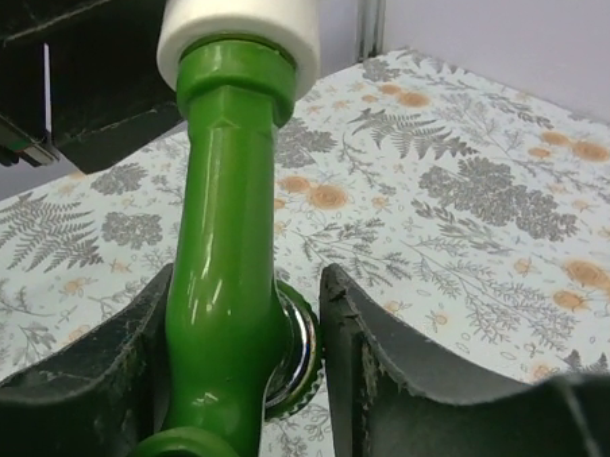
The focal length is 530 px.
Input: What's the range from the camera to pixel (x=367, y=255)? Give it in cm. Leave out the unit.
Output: 48.2
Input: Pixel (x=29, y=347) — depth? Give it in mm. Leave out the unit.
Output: 402
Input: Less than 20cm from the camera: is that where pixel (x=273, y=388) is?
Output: yes
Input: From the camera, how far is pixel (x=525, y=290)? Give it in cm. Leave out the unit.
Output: 45.2
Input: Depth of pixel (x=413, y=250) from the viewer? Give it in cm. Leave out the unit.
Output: 48.8
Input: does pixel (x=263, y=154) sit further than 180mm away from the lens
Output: no
